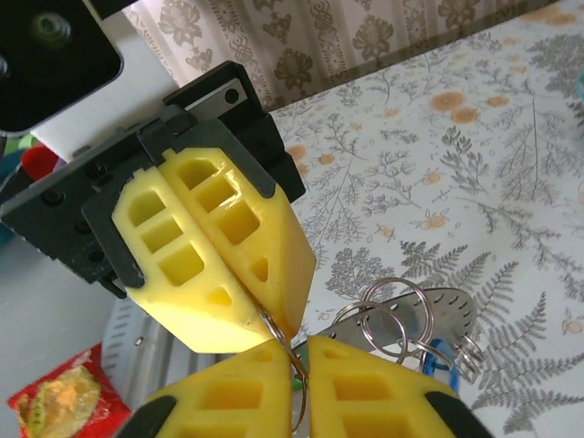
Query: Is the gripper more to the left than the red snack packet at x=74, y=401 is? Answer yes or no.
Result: No.
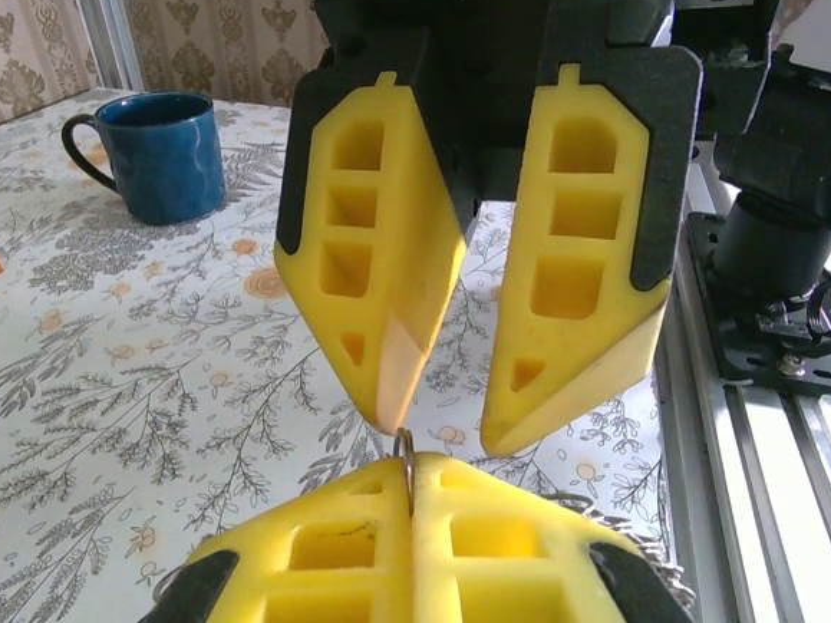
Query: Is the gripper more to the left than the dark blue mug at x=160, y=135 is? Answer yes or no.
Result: No.
